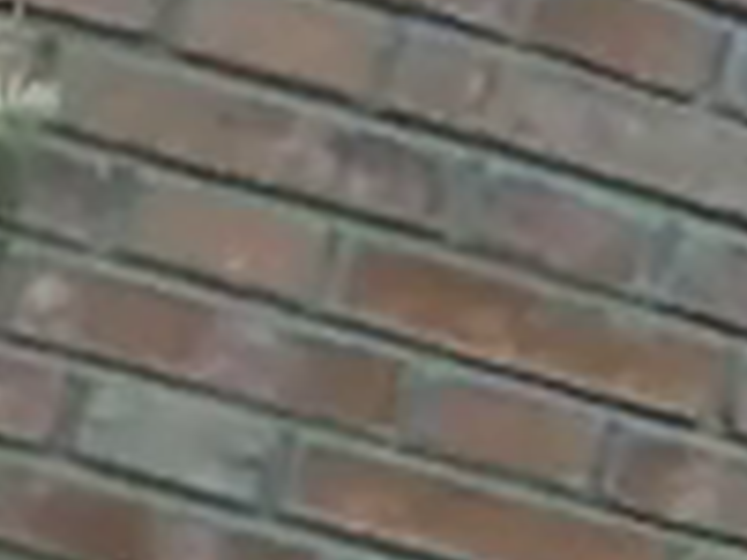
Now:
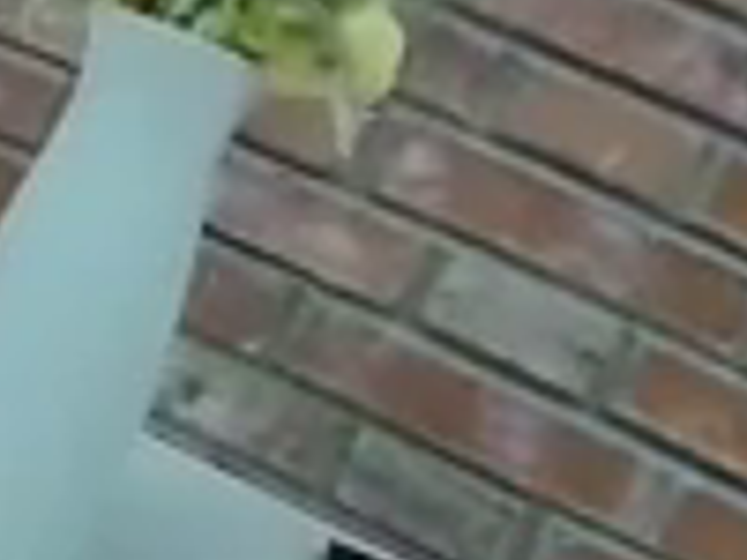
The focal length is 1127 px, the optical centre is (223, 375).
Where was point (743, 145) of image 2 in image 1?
[369, 227]
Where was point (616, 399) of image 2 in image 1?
[285, 498]
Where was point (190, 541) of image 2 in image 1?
out of view
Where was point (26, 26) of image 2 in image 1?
out of view
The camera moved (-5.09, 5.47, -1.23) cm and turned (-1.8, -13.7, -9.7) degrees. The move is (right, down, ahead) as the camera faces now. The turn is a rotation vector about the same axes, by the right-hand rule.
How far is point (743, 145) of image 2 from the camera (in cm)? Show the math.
Same point in image 1: (369, 227)
Lens distortion: too large to triangulate
Estimated depth ≈ 58.6 cm
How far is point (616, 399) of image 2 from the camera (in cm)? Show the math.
Same point in image 1: (285, 498)
Lens distortion: too large to triangulate
Estimated depth ≈ 62.5 cm
